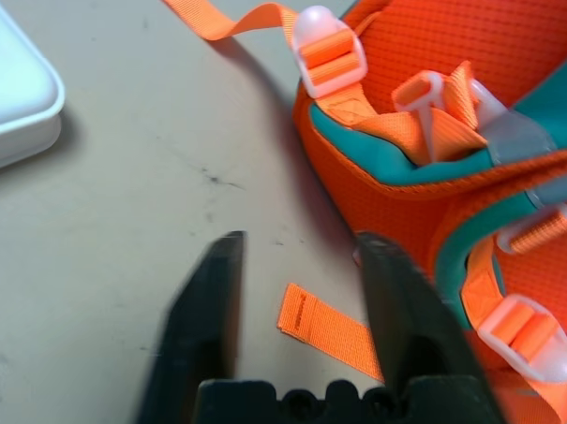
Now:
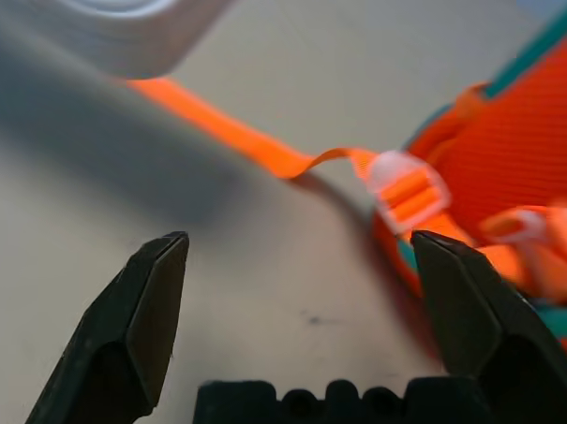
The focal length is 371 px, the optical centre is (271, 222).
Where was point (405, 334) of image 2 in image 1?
[304, 212]
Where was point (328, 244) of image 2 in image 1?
[242, 115]
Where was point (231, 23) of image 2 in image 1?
out of view
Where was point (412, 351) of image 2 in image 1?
[309, 228]
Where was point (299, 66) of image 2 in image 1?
out of view
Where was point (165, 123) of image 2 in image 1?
out of view
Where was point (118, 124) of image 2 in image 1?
out of view
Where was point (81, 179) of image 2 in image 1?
out of view
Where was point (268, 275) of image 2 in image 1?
[171, 127]
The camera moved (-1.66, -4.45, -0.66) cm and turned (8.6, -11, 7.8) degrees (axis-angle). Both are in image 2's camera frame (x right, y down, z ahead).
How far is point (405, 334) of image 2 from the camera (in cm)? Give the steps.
Match in image 1: (304, 212)
Lens distortion: small
Without the rotation = (304, 212) rotated by (-8.6, 11, -7.8) degrees = (380, 259)
Shift in y = 259 - 334 = -75 px
Pixels from centre = 259 - 222 = 37 px
Depth = (focal length · move down - pixels from centre · move ahead) / shift = (371 · (-4.45) - 37 · (-0.66)) / (-75) = (-1650.95 - (-24.42)) / (-75) = -1626.53 / (-75) = 21.7 cm
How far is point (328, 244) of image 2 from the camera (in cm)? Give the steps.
Match in image 1: (242, 115)
Lens distortion: small
Without the rotation = (242, 115) rotated by (-8.6, 11, -7.8) degrees = (303, 173)
Shift in y = 173 - 244 = -71 px
Pixels from centre = 173 - 222 = -49 px
Depth = (focal length · move down - pixels from centre · move ahead) / shift = (371 · (-4.45) - (-49) · (-0.66)) / (-71) = (-1650.95 - 32.34) / (-71) = -1683.29 / (-71) = 23.7 cm
